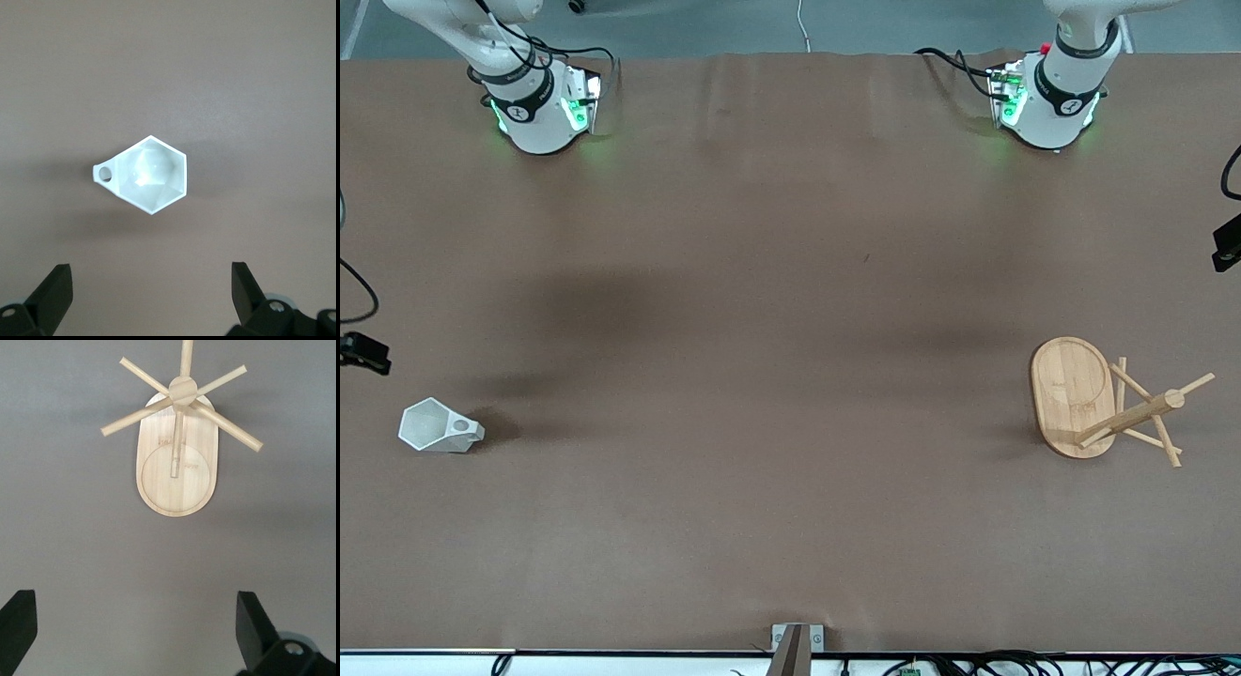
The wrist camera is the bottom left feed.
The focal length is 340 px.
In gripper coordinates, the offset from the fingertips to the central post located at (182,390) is 3.1 centimeters to the right, 12.9 centimeters up and 13.7 centimeters forward.
